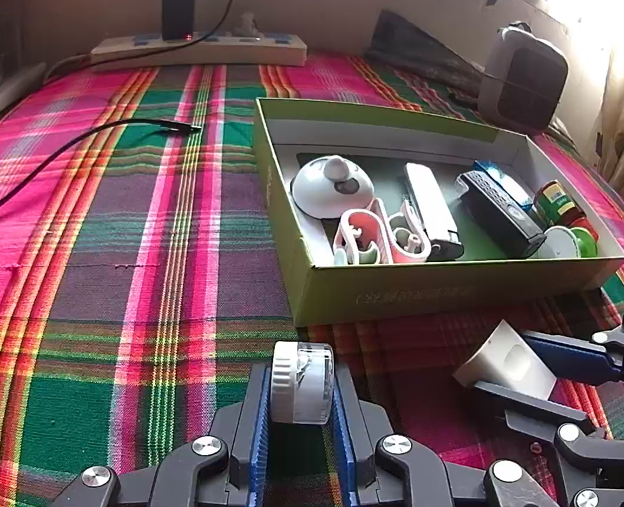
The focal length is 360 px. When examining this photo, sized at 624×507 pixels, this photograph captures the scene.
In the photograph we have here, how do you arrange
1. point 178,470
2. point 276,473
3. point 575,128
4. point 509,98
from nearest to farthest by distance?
point 178,470 → point 276,473 → point 509,98 → point 575,128

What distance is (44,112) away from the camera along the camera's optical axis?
0.829ft

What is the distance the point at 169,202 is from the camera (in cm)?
18.8

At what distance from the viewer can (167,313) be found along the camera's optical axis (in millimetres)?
140

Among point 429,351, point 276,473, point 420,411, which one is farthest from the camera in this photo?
point 429,351

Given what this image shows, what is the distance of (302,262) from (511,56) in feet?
1.316

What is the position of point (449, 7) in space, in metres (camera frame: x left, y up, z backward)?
(-0.221, 0.393, -0.453)

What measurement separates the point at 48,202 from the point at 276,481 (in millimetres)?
193

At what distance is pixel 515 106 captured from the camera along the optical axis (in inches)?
14.99

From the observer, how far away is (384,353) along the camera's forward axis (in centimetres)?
14.6

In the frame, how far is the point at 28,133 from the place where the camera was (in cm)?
22.4

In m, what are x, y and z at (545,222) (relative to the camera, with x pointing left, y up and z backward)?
(-0.185, 0.028, -0.247)

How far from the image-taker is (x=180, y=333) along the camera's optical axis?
5.32 inches

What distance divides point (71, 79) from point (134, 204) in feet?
0.917

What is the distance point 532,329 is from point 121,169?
26.0 cm

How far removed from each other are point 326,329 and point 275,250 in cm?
4.8

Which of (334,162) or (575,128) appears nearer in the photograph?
(334,162)

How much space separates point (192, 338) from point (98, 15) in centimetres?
51.0

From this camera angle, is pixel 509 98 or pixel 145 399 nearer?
pixel 145 399

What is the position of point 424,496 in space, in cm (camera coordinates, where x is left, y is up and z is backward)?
(-2.3, -4.8, -5.9)

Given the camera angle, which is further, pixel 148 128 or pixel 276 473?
pixel 148 128

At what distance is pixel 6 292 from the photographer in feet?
0.418

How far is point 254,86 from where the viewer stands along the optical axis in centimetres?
32.5
